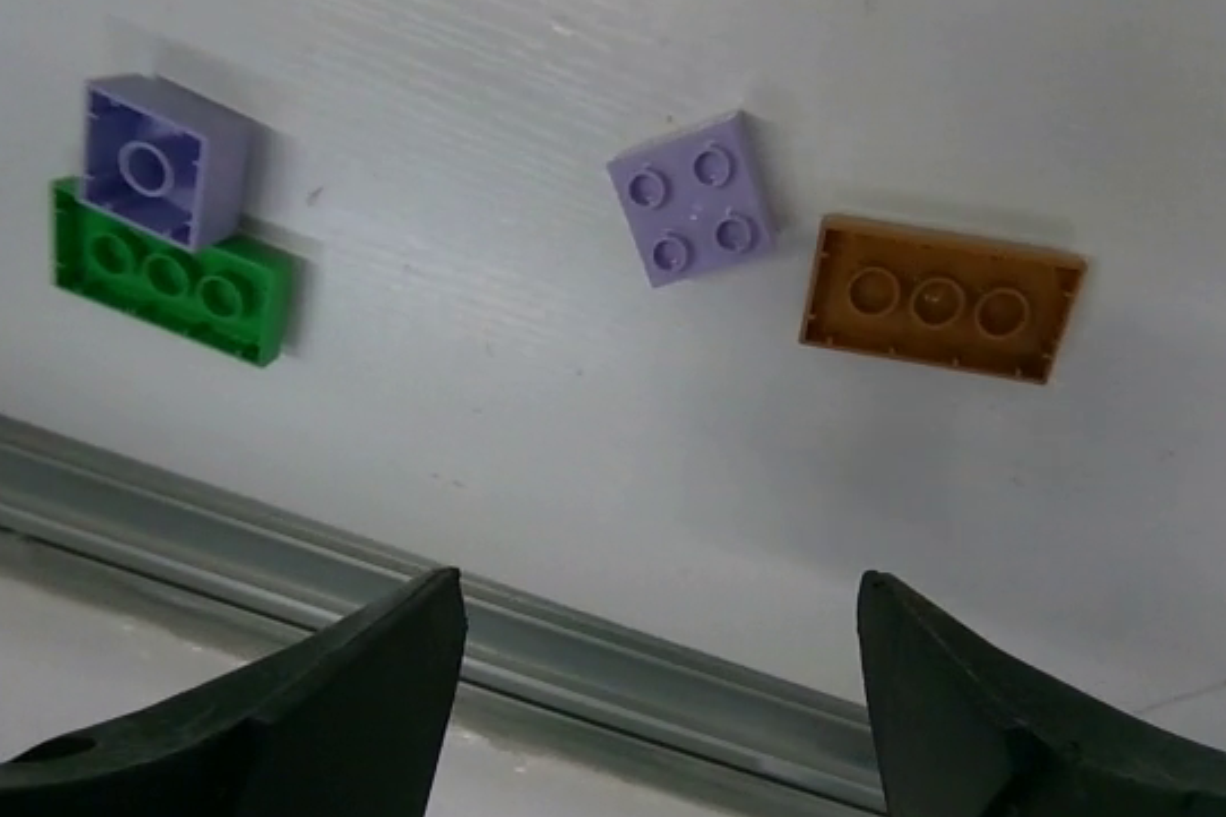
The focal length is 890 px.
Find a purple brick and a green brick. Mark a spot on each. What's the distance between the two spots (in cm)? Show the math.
Purple brick: pixel (688, 188), depth ≈ 20.7 cm
Green brick: pixel (222, 297), depth ≈ 24.9 cm
Offset in the image plane ≈ 13.3 cm
Depth offset = 24.9 − 20.7 = 4.2 cm
Total distance = √(offset in the image plane² + depth offset²) = √(13.3² + 4.2²) = 13.9 cm
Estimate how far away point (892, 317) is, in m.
0.226
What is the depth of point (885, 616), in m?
0.126
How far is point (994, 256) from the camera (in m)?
0.216
